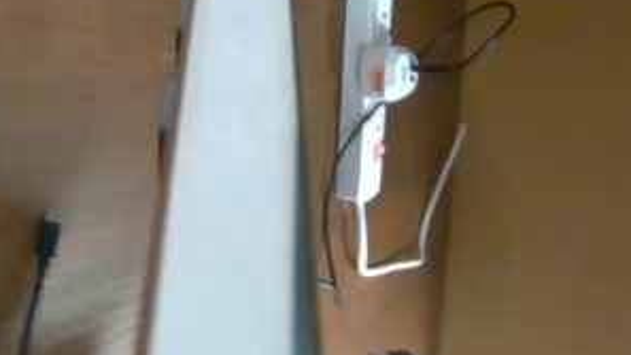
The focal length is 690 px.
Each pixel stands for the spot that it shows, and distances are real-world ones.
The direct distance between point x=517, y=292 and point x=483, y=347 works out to 105 mm.
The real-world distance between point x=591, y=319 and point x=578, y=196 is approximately 171 mm.
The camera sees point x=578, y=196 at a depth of 973 mm.
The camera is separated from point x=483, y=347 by 1077 mm.
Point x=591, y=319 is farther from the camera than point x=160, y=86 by 561 mm.
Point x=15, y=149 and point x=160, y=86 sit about 116 mm from each other.
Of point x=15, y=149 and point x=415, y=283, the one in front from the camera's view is point x=15, y=149.
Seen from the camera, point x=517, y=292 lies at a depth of 1040 mm.
